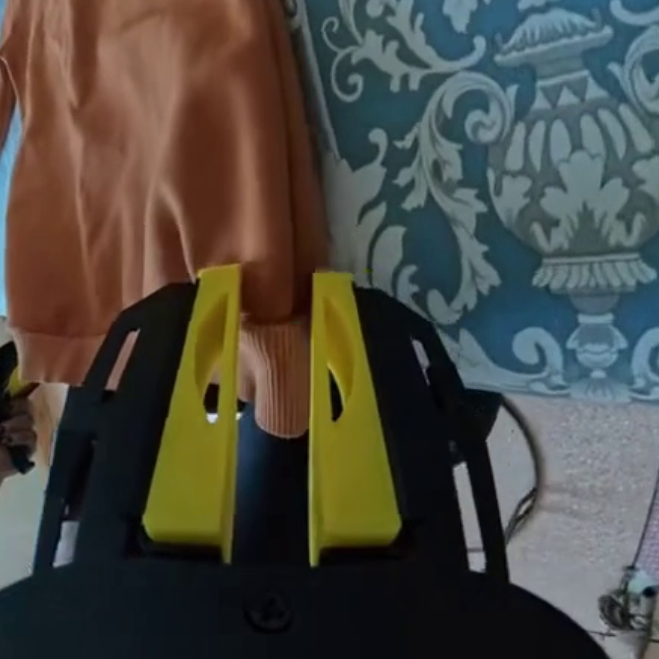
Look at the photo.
the spot at pixel <563, 421> z distance from camera - 82.6 cm
distance camera to the spot at pixel <620, 511> - 77.7 cm
the spot at pixel <350, 119> distance from viewpoint - 22.3 cm
the spot at pixel <593, 410> depth from viewpoint - 77.5 cm
the spot at pixel <635, 436> camera depth - 73.2 cm
deeper of the spot at pixel <522, 353> and the spot at pixel <537, 409> - the spot at pixel <537, 409>
